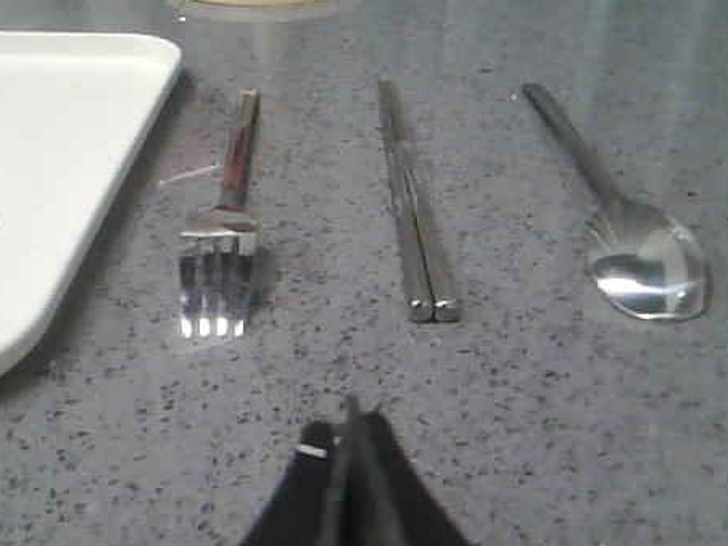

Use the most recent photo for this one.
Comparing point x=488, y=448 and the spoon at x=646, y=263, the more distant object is the spoon at x=646, y=263.
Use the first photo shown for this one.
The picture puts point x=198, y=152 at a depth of 324 millimetres.
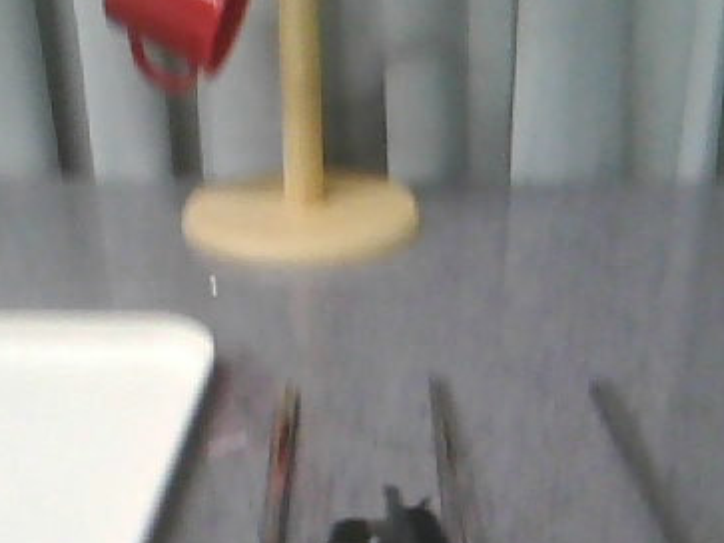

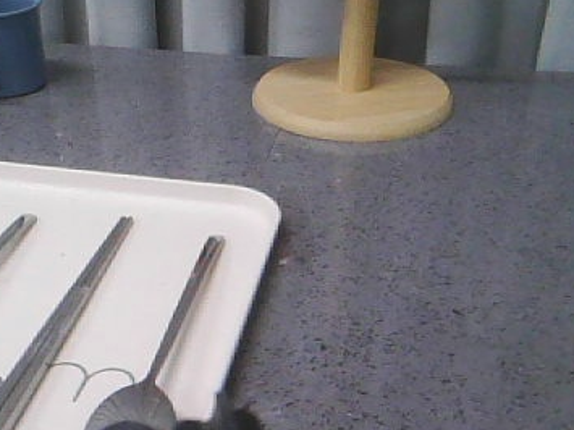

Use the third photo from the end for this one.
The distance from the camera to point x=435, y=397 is 206 millimetres.
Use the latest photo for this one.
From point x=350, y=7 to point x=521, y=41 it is 190 millimetres.
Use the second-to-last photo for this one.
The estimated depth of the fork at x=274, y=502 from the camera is 344 millimetres.
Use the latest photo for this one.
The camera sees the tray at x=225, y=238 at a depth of 441 millimetres.
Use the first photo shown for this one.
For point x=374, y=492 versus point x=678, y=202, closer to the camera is point x=374, y=492.
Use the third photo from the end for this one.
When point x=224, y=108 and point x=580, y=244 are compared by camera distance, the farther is point x=224, y=108.
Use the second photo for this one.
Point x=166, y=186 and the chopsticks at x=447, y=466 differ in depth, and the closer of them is the chopsticks at x=447, y=466.
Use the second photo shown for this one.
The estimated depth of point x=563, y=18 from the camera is 679 millimetres.
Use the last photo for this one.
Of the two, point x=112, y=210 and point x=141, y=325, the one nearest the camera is point x=141, y=325.
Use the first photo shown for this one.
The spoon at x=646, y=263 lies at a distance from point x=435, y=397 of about 90 millimetres.
